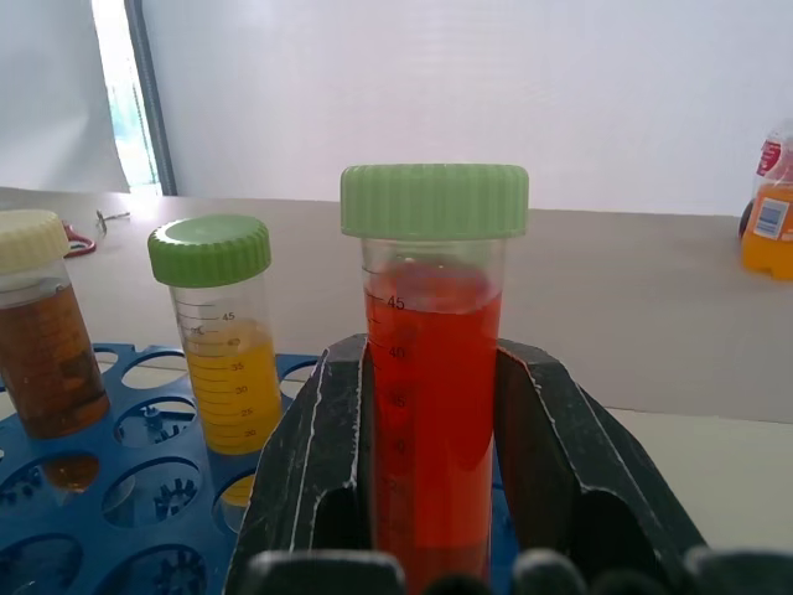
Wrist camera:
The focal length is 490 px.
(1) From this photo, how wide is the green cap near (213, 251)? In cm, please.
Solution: 3.3 centimeters.
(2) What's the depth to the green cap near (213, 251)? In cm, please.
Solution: 13.5 centimeters.
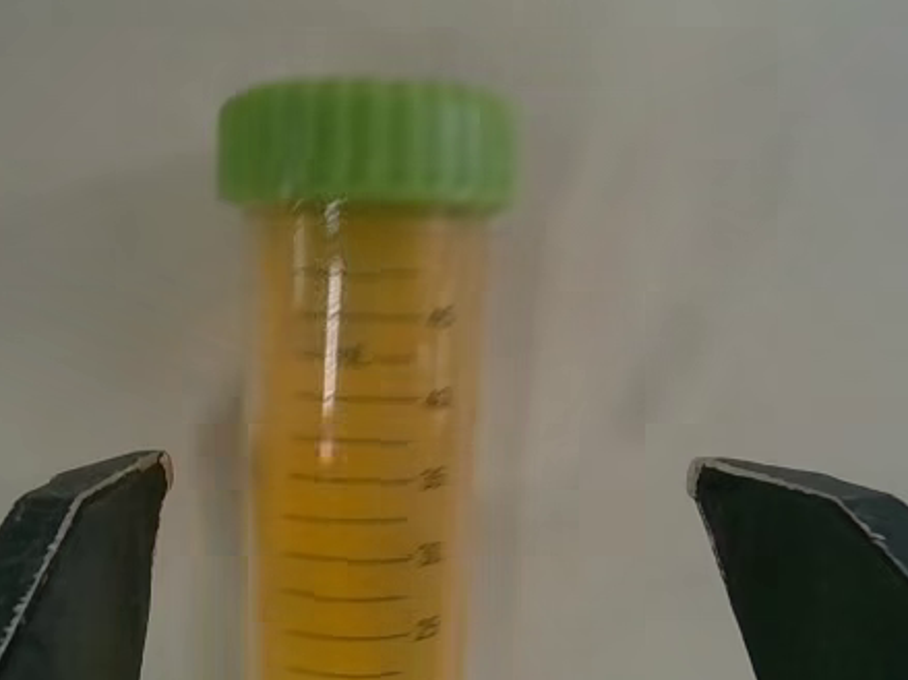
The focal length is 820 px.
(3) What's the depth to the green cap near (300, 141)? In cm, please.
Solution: 9.5 centimeters.
